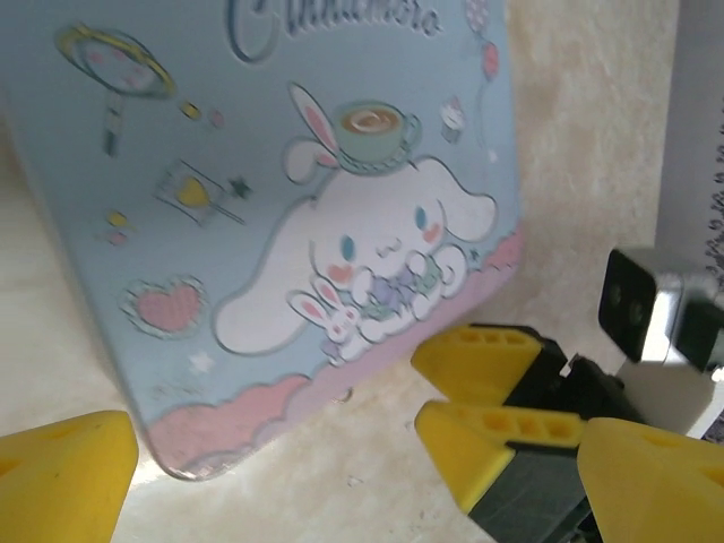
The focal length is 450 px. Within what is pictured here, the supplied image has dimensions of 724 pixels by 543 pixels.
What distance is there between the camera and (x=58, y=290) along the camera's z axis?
15.5 cm

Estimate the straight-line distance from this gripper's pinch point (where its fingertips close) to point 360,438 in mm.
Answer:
177

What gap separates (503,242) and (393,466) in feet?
0.539

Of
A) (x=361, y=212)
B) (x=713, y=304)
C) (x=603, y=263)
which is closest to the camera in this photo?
(x=361, y=212)

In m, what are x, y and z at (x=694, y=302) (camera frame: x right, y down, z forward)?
(0.127, 0.010, 0.165)

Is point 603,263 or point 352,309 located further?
point 603,263

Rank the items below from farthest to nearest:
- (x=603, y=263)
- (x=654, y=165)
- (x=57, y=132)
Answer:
(x=654, y=165) → (x=603, y=263) → (x=57, y=132)

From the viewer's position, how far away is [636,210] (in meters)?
0.497

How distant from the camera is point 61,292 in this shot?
0.512 feet

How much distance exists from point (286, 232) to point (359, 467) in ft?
0.610

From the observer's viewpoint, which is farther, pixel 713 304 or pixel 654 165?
pixel 654 165

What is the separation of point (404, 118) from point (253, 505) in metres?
0.192

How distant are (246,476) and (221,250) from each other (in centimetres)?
14.5

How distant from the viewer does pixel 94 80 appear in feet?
0.301

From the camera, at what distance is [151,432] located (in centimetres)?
10.9

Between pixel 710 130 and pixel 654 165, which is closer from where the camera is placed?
pixel 654 165

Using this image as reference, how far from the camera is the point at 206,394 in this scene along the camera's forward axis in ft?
0.383

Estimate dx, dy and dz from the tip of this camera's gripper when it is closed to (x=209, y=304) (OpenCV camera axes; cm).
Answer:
(-3.8, -2.7, 2.0)

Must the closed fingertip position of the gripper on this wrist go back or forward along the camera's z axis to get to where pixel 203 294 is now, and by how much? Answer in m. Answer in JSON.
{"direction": "forward", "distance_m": 0.019}

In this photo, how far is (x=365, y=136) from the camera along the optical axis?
140 millimetres

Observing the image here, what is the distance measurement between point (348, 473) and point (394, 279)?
152 millimetres

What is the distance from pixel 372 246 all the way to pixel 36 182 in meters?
0.092

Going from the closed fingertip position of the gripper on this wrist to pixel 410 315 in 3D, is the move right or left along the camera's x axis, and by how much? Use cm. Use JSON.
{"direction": "right", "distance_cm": 2.0}

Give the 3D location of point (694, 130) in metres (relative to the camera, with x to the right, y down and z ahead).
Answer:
(0.440, -0.187, 0.570)

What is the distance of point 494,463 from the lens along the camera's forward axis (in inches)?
6.28

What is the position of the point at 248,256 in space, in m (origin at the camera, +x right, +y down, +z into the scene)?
(-0.028, -0.005, 0.119)

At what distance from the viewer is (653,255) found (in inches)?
7.48
